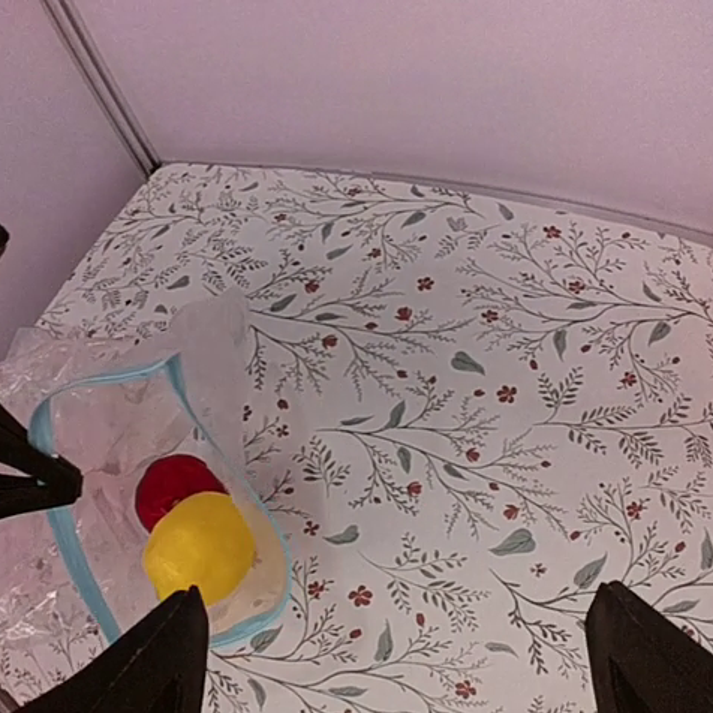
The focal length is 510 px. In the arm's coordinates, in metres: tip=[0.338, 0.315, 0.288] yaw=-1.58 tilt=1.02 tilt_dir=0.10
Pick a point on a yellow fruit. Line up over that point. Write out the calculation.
Yellow fruit: at (199, 545)
Spot straight below the gripper: (468, 637)
Gap right in the picture: about -0.147 m
Gap up in the picture: about 0.051 m
Picture right, in the arm's axes = (cos(yaw), sin(yaw)) = (cos(-1.58), sin(-1.58)) = (-0.009, -1.000)
Picture up, in the arm's axes = (-sin(yaw), cos(yaw)) = (1.000, -0.009)
Move = gap right * picture right + gap up * picture up = -0.147 * (-0.009, -1.000) + 0.051 * (1.000, -0.009) = (0.052, 0.147) m
Goal = tip + move = (0.338, 0.315) + (0.052, 0.147) = (0.390, 0.462) m
Length of the move = sqrt(0.052^2 + 0.147^2) = 0.156 m
Lined up to begin with (within 0.02 m)? 0.156 >= 0.02, so no
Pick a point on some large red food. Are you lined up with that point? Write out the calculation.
Large red food: at (173, 478)
Spot straight below the gripper: (468, 637)
Gap right in the picture: about -0.197 m
Gap up in the picture: about 0.107 m
Picture right, in the arm's axes = (cos(yaw), sin(yaw)) = (cos(-1.58), sin(-1.58)) = (-0.009, -1.000)
Picture up, in the arm's axes = (-sin(yaw), cos(yaw)) = (1.000, -0.009)
Move = gap right * picture right + gap up * picture up = -0.197 * (-0.009, -1.000) + 0.107 * (1.000, -0.009) = (0.109, 0.196) m
Goal = tip + move = (0.338, 0.315) + (0.109, 0.196) = (0.447, 0.511) m
Length of the move = sqrt(0.109^2 + 0.196^2) = 0.224 m
Lined up (within 0.02 m)? 0.224 >= 0.02, so no
